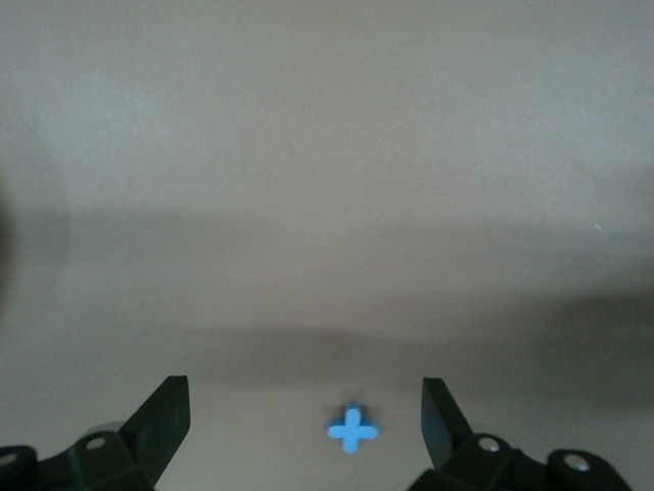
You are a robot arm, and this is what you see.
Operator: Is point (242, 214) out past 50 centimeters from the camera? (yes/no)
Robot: no
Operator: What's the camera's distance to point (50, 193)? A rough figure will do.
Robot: 23 centimeters
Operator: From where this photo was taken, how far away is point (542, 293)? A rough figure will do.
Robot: 23 centimeters
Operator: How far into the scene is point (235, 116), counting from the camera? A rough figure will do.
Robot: 22 centimeters
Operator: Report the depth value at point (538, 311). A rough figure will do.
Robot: 23 centimeters
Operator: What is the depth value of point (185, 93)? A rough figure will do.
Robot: 22 centimeters
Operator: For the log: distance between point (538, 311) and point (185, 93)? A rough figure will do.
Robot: 24 centimeters
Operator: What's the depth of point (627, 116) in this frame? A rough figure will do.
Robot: 21 centimeters
